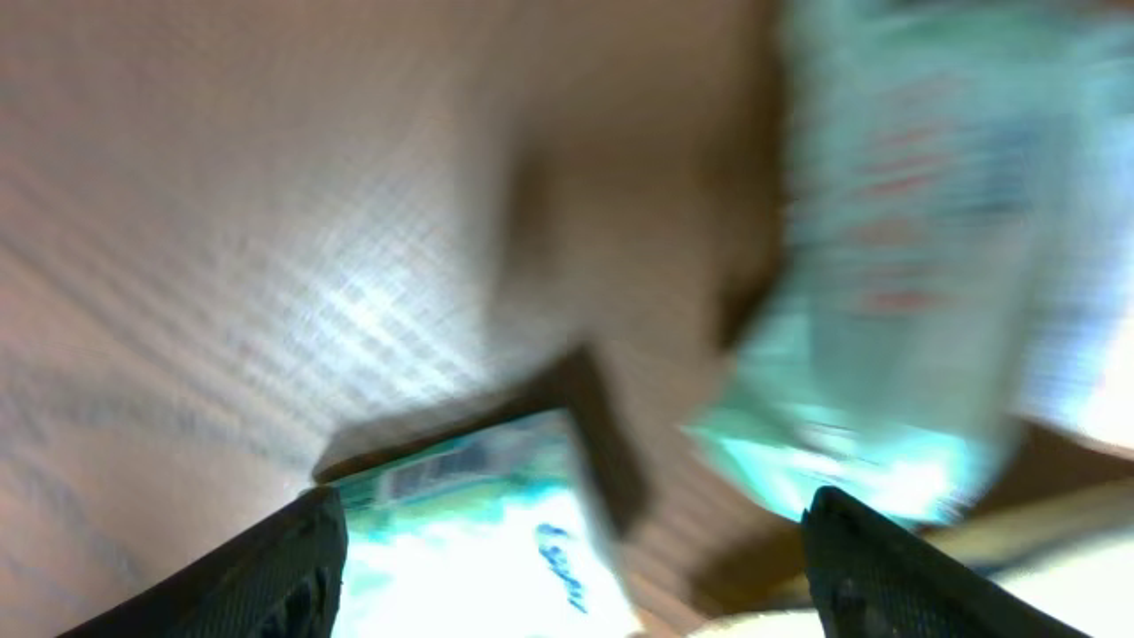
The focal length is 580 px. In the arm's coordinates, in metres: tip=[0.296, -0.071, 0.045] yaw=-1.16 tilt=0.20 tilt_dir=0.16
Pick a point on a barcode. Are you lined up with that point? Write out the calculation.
Barcode: at (450, 468)
Where the gripper would land: (559, 423)
Error right in the image: about -0.026 m
Error up in the image: about -0.012 m
Image right, in the arm's axes = (cos(yaw), sin(yaw)) = (cos(-1.16), sin(-1.16)) = (0.399, -0.917)
Image up, in the arm's axes = (-sin(yaw), cos(yaw)) = (0.917, 0.399)
Move = error right * image right + error up * image up = -0.026 * (0.399, -0.917) + (-0.012) * (0.917, 0.399) = (-0.021, 0.019) m
Goal = tip + move = (0.296, -0.071) + (-0.021, 0.019) = (0.275, -0.052) m
Length of the move = sqrt((-0.021)^2 + 0.019^2) = 0.028 m
Lined up (within 0.02 m)? 0.028 >= 0.02, so no
